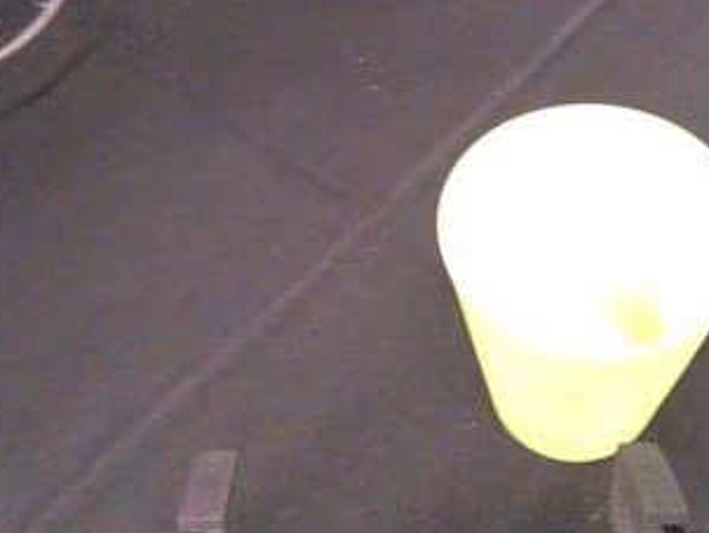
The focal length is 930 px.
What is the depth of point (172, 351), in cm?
28.2
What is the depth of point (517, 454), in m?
0.250
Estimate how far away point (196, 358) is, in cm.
28.0
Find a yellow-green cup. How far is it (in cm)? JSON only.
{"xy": [597, 235], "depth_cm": 23.6}
